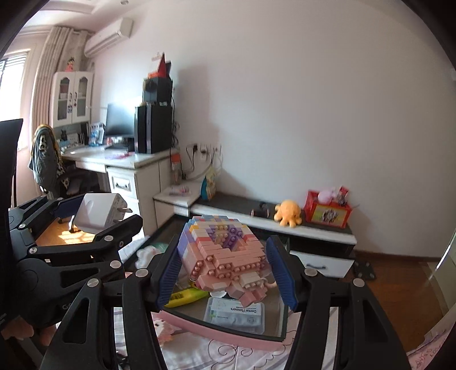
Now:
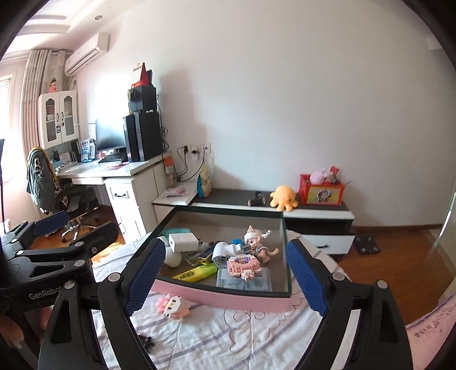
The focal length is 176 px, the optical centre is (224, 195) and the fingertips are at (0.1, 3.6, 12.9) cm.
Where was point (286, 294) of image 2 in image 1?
[279, 339]
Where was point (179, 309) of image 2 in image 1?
[162, 334]
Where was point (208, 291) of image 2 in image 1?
[194, 323]
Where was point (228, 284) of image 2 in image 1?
[218, 317]
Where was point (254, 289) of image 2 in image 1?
[245, 326]
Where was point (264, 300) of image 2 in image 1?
[255, 340]
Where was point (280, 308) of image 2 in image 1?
[269, 347]
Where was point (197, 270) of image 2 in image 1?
[186, 293]
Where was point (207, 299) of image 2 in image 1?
[192, 329]
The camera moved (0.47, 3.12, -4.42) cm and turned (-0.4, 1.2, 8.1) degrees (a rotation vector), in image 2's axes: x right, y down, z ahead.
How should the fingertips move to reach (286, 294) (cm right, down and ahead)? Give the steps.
Match in image 1: (279, 339)
Lens distortion: too large to triangulate
Estimated depth ≈ 20.6 cm
Right of the camera ≈ 8.6 cm
Down from the camera ≈ 13.8 cm
Offset = (right, down, depth) - fingertips = (8.6, 13.8, 20.6) - (0.1, 3.6, 12.9) = (8.5, 10.2, 7.7) cm
Would closing now pinch that exact spot? no
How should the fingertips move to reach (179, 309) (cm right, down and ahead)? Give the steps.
Match in image 1: (162, 334)
Lens distortion: too large to triangulate
Estimated depth ≈ 22.1 cm
Right of the camera ≈ -6.8 cm
Down from the camera ≈ 17.4 cm
Offset = (right, down, depth) - fingertips = (-6.8, 17.4, 22.1) - (0.1, 3.6, 12.9) = (-6.9, 13.8, 9.2) cm
Would closing now pinch that exact spot? no
